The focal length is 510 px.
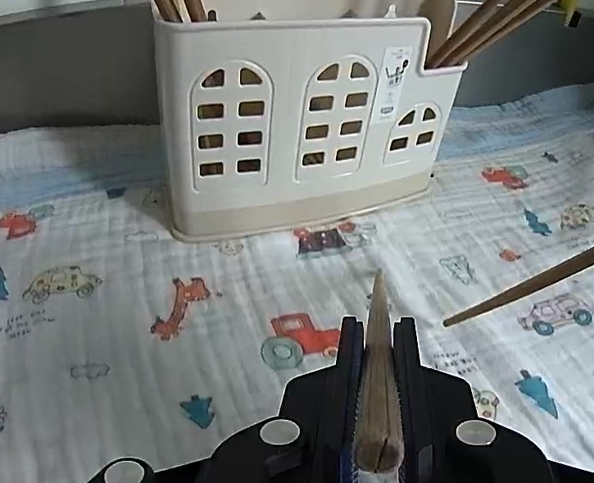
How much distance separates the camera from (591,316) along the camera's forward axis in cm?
28.6

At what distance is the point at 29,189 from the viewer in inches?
13.21

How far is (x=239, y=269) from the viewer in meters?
0.30

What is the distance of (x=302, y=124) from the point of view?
0.28 metres

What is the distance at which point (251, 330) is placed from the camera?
271mm

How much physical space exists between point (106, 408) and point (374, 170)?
21.9 cm

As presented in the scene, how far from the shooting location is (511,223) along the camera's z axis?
0.35 meters

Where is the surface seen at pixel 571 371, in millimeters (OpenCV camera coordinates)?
(156, 79, 255)

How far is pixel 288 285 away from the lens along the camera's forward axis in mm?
296

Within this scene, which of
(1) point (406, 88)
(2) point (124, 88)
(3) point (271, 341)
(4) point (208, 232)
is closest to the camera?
(3) point (271, 341)

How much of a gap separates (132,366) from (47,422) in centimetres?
5.5

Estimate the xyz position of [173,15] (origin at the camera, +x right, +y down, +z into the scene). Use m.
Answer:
(-0.062, -0.105, 0.220)

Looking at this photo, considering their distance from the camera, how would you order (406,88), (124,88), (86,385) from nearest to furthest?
1. (86,385)
2. (406,88)
3. (124,88)

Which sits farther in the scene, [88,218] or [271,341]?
[88,218]

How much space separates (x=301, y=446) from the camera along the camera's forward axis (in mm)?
82

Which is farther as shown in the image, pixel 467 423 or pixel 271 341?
pixel 271 341

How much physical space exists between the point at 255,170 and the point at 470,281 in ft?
0.49

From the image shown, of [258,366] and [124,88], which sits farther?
[124,88]

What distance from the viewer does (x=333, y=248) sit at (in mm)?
321

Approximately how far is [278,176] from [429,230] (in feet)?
0.38

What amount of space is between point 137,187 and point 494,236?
258 mm

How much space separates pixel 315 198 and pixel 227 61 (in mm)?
114

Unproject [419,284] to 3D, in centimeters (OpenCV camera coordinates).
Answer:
(7.4, 2.7, 30.0)
